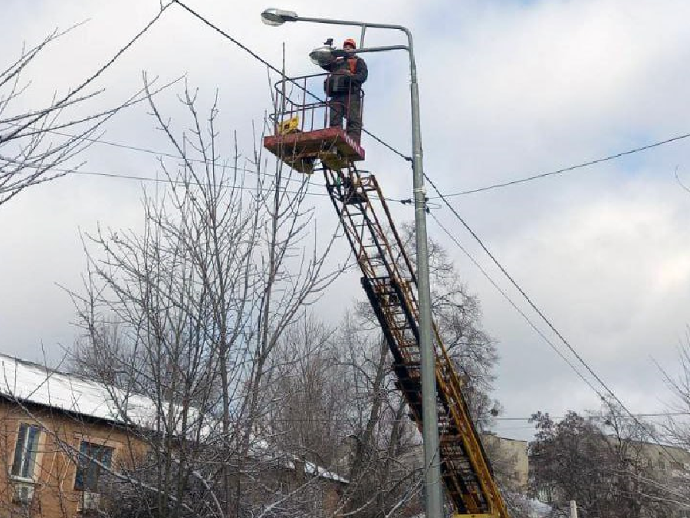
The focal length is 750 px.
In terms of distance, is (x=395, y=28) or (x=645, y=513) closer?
(x=395, y=28)

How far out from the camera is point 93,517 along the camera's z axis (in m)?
9.23

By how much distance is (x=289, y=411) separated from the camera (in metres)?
10.4

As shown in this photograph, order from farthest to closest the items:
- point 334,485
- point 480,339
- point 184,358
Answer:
point 480,339
point 334,485
point 184,358

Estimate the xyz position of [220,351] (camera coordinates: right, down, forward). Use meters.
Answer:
(-0.90, 0.67, 5.39)

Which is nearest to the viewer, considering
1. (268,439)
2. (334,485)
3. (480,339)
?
(268,439)

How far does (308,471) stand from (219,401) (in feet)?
25.7

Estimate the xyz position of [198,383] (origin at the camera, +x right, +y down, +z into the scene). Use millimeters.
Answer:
(-1065, 900, 5417)

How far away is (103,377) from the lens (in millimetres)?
5808

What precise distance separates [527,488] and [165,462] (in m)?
49.8

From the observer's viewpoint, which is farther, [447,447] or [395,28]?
[447,447]

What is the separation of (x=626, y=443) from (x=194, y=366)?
48496mm

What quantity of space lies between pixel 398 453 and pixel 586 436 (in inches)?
1312

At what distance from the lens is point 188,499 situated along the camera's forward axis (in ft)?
20.1

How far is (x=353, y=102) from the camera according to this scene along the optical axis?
42.1 ft

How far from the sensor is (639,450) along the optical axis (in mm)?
39142

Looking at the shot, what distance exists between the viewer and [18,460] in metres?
16.3

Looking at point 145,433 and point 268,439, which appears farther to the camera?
point 268,439

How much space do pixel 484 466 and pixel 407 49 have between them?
8.78 metres

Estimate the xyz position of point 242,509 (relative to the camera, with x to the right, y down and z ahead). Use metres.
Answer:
(-0.92, 2.25, 6.75)

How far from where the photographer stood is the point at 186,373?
537 cm

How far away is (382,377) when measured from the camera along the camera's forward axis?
26307mm

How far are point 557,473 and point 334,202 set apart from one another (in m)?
45.1
